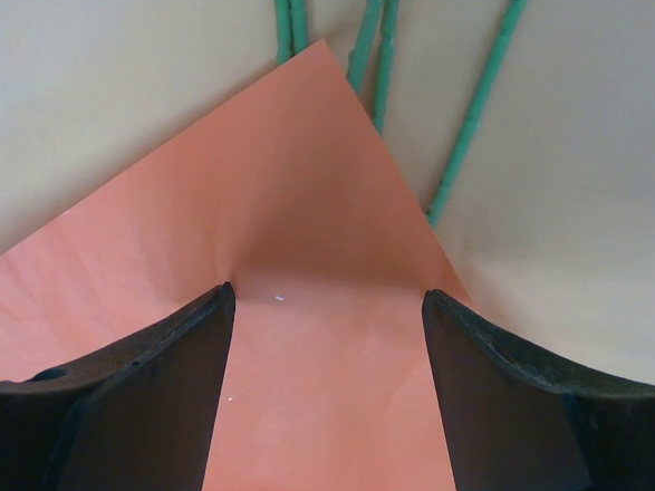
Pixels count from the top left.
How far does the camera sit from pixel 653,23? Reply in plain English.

Roughly 13.3 cm.

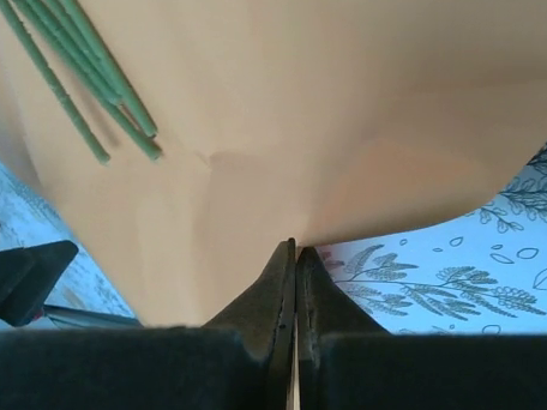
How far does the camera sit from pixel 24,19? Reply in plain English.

Roughly 21.3 cm.

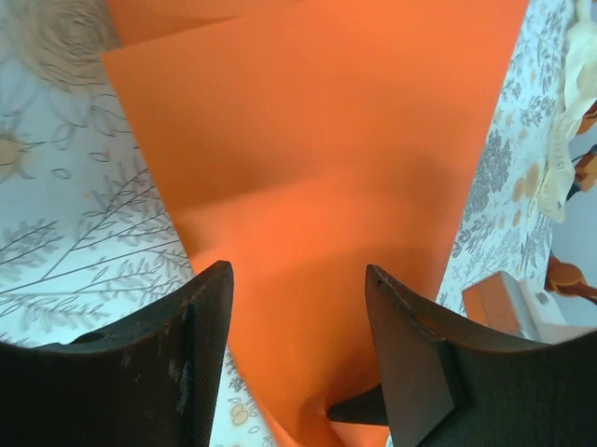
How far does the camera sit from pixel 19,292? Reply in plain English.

Roughly 14.4 cm.

